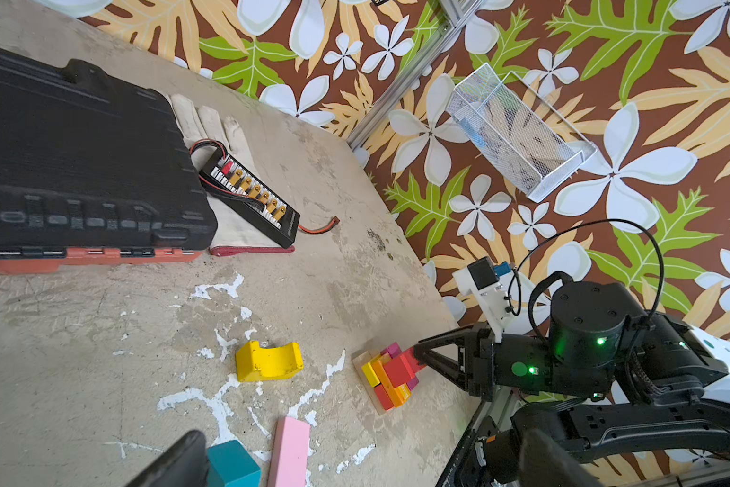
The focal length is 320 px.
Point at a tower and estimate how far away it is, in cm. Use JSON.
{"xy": [391, 378], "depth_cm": 39.8}
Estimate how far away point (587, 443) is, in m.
0.41
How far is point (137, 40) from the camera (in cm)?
49.6
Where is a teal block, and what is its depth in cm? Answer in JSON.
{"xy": [231, 483], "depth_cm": 23.1}
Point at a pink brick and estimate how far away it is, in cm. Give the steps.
Position in the image: (289, 457)
Edge pixels: (271, 456), (306, 462)
Size in the image = √((306 - 271)² + (462 - 456)²) = 36 px
Physical size ≈ 3.3 cm
Depth = focal length · physical size / size in the image = 320 · 3.3 / 36 = 29.3 cm
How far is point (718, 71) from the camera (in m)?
0.55
